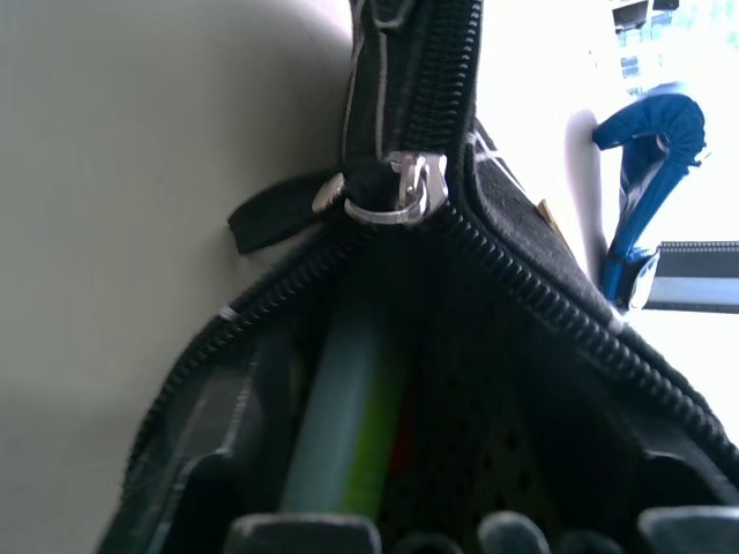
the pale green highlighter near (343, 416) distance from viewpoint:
8 cm.
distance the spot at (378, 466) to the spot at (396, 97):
6 cm.
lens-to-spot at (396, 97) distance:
7 cm.
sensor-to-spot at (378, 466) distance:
8 cm.
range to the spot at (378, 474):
8 cm.
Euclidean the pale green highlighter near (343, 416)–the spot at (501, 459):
3 cm.
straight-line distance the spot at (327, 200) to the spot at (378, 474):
5 cm.
